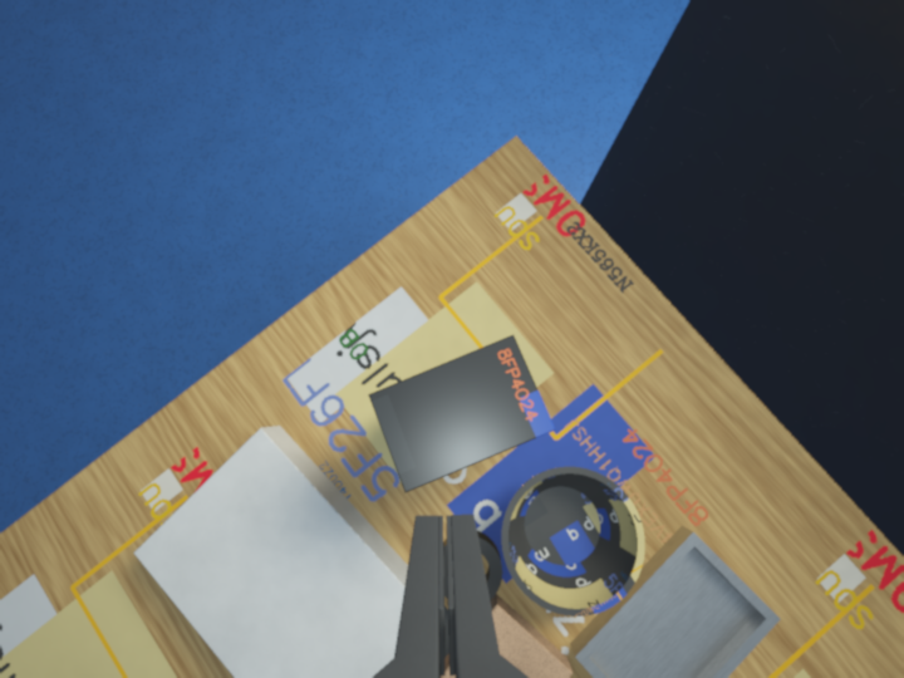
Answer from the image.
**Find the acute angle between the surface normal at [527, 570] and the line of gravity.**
about 68°

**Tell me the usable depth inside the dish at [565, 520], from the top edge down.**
about 1.4 inches

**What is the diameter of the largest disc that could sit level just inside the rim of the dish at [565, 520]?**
about 3.6 inches

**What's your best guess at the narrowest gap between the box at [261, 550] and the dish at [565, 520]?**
about 2.5 inches

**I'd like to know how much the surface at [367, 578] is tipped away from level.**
about 0°

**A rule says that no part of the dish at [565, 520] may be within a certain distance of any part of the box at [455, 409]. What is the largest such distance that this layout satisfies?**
about 1.4 inches

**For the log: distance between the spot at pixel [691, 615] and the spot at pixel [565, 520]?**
about 4.5 inches

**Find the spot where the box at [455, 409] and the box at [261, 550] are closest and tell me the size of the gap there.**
about 2.8 inches

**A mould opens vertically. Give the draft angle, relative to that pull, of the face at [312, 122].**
about 90°

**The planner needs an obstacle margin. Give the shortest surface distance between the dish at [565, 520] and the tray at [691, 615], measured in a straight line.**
about 0.8 inches

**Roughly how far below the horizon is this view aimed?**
about 81°

